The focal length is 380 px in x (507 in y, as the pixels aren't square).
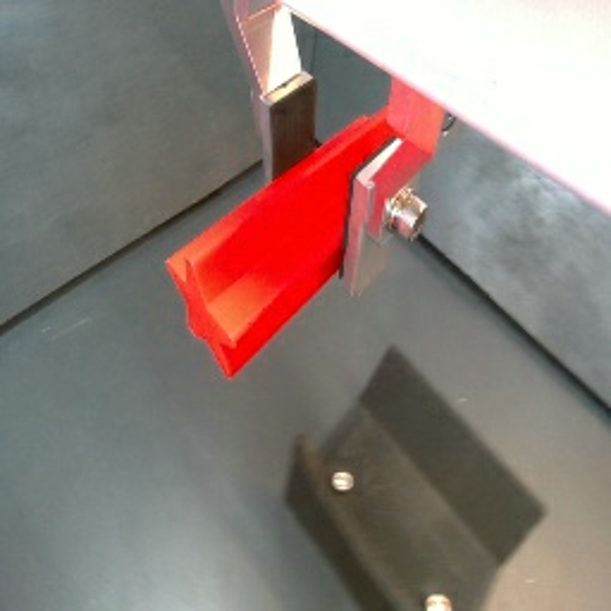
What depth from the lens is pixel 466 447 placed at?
24.2 centimetres

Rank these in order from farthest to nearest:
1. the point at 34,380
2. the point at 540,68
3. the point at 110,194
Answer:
the point at 110,194
the point at 34,380
the point at 540,68

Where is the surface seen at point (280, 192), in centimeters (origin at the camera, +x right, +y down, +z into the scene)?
(-0.6, -2.9, 12.4)

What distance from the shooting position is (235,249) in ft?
0.375

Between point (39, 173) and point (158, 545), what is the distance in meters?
0.223

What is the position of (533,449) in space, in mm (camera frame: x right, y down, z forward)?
(178, 80, 280)

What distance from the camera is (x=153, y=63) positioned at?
32.1 cm

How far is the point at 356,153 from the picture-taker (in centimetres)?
14.3

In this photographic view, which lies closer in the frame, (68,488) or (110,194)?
(68,488)

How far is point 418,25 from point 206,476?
0.231 metres

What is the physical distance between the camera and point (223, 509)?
239 millimetres

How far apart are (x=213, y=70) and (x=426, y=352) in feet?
0.900

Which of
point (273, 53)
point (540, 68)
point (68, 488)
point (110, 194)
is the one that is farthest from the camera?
point (110, 194)

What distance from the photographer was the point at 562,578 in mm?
241

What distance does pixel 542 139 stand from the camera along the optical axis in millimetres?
63

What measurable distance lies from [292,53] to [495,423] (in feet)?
0.844

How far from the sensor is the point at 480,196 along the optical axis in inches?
13.37

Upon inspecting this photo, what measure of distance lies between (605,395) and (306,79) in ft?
1.028

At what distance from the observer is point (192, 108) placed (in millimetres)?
344

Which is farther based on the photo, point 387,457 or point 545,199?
point 545,199

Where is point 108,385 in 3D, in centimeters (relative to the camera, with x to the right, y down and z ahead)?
(-13.8, 4.2, 27.0)

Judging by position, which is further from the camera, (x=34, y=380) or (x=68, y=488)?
(x=34, y=380)

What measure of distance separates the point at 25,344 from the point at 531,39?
32.9 centimetres
